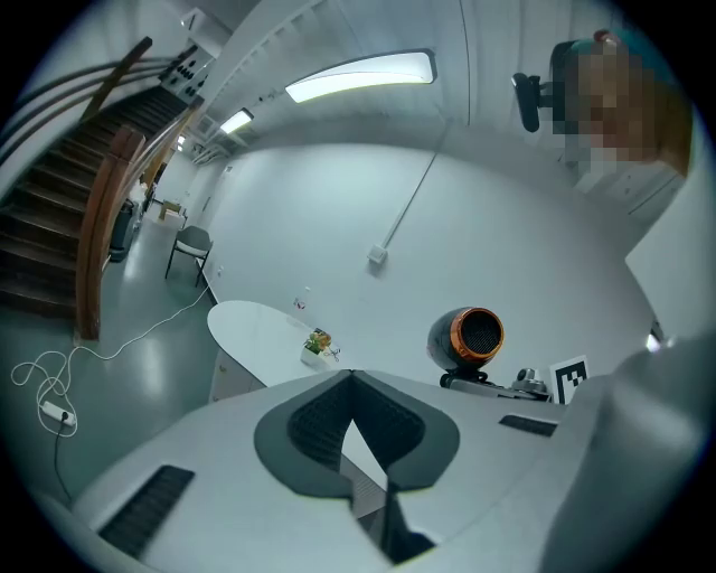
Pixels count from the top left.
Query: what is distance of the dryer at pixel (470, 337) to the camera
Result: Roughly 15 centimeters.
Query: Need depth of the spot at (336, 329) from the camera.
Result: Roughly 100 centimeters.
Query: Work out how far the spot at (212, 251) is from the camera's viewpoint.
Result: Roughly 207 centimeters.
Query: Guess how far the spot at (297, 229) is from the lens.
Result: Roughly 130 centimeters.
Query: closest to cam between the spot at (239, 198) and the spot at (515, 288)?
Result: The spot at (515, 288).
